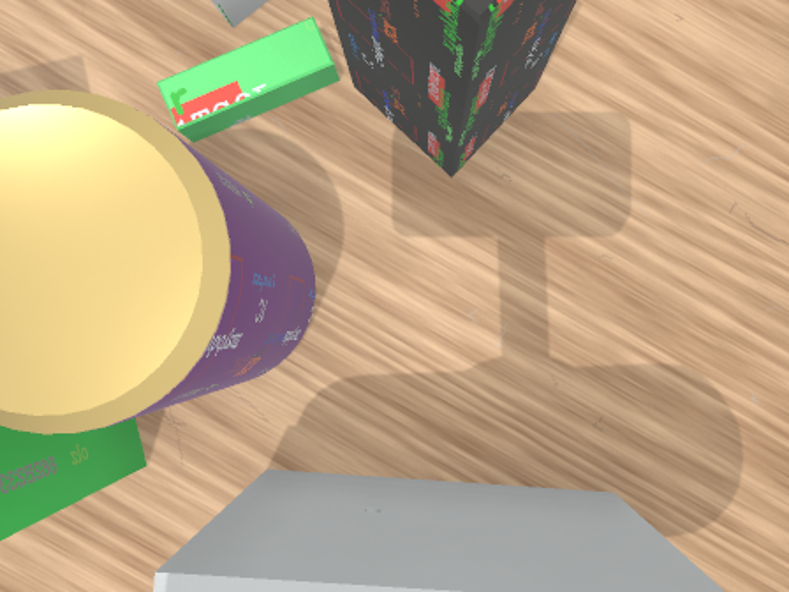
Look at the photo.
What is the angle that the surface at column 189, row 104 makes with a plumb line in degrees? About 90 deg.
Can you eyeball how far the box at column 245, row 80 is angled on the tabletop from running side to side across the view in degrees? About 24 deg.
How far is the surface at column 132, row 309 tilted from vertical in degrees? About 90 deg.
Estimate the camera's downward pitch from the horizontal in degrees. About 87 deg.
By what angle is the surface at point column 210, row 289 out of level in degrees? About 45 deg.
